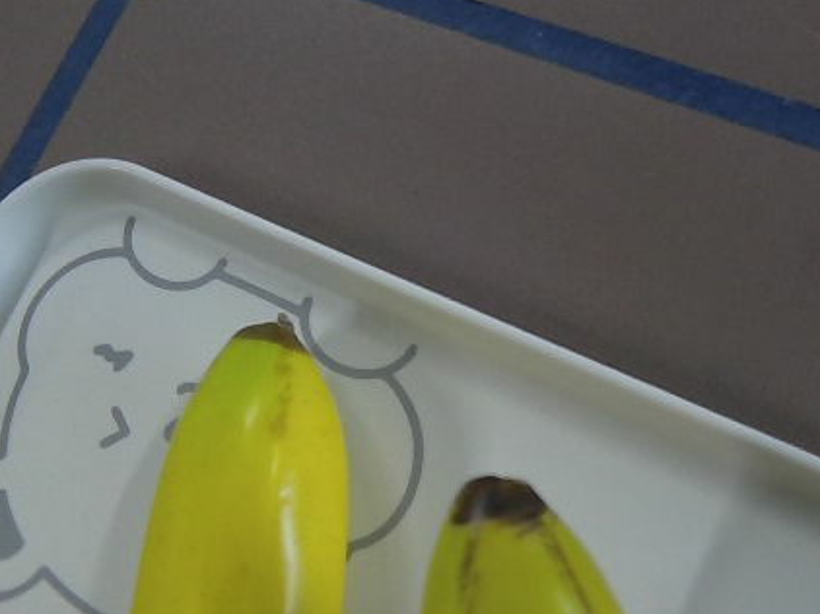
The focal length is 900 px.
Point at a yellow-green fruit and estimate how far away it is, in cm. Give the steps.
Position in the image: (238, 607)
Endpoints: (147, 534), (344, 567)
Span in the image = sqrt((344 - 147)^2 + (567 - 534)^2) = 200 px
True span: about 3.9 cm
Distance from the camera = focal length * true span / span in the image = 900 * 3.9 / 200 = 17.6 cm
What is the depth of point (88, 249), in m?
0.23
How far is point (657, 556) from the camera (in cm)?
18.6
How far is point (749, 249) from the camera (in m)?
0.20
